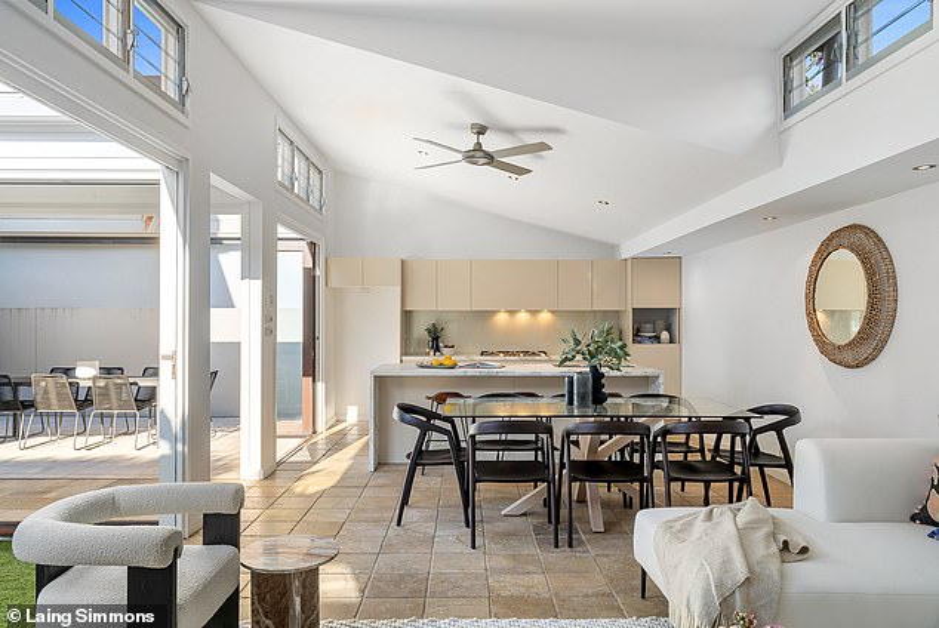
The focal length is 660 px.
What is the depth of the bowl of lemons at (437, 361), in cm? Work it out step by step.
Opposite edges: (416, 364), (458, 364)
True size ≈ 38.0 cm
Size in the image = 458 - 416 = 42 px
Distance = focal length · true size / size in the image = 660 · 38.0 / 42 = 597.1 cm
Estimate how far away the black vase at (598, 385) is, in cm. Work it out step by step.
Opposite edges: (596, 364), (599, 405)
True size ≈ 28.4 cm
Size in the image = √((599 - 596)² + (405 - 364)²) = 41 px
Distance = focal length · true size / size in the image = 660 · 28.4 / 41 = 457.2 cm
